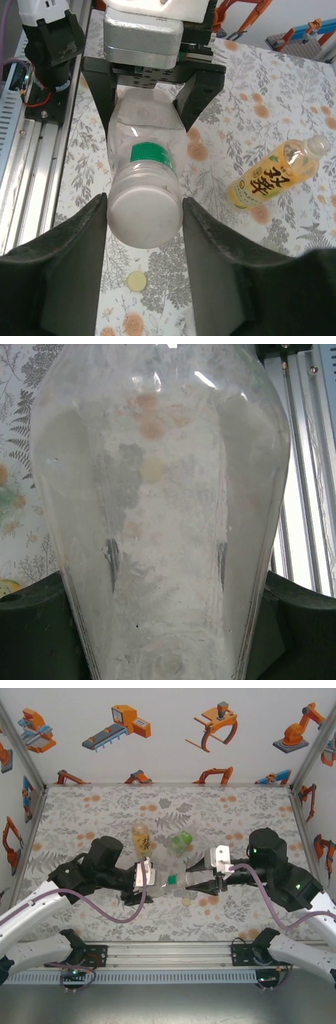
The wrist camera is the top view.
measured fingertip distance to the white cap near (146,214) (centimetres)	1.3
